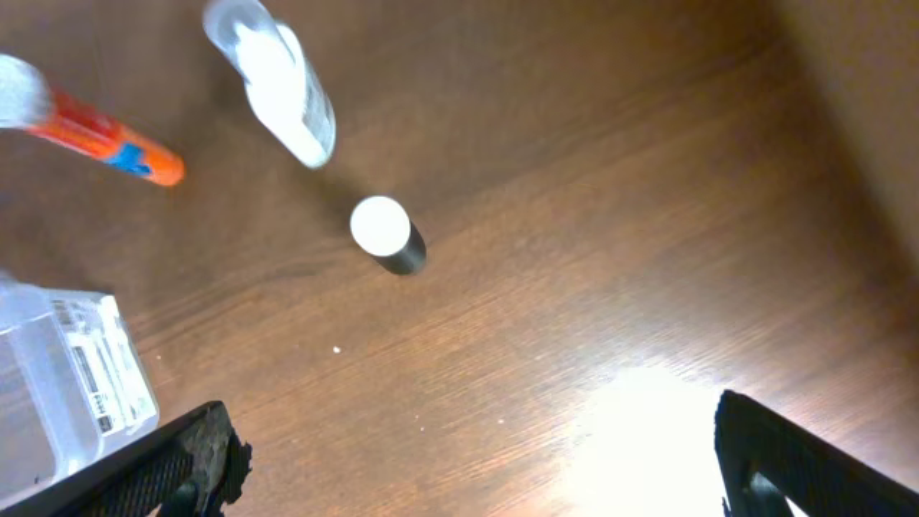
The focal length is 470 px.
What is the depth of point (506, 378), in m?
0.354
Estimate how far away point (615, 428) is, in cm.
35.3
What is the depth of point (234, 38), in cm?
22.9
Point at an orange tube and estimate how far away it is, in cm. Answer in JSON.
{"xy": [78, 128], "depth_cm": 25.1}
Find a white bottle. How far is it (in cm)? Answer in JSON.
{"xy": [256, 42], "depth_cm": 23.3}
